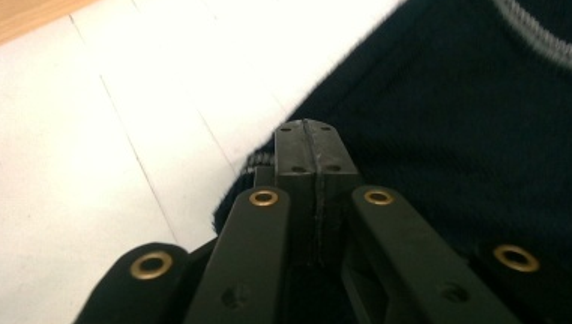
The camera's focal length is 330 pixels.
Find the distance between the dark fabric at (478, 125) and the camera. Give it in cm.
12.7 cm.

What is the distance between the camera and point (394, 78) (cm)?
13.9 cm.

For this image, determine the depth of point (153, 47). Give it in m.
0.159 m.

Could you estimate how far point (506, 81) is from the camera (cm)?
13.7 cm.

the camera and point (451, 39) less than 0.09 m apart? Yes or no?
No.

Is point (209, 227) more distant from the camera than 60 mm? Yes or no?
Yes.

